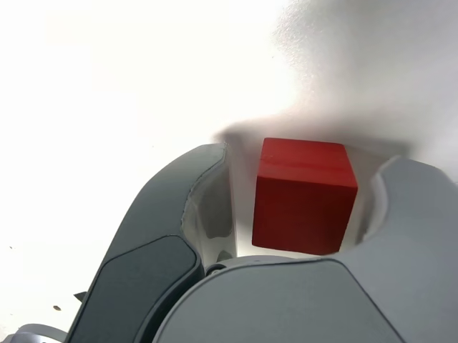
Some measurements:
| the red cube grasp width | 0.039 m |
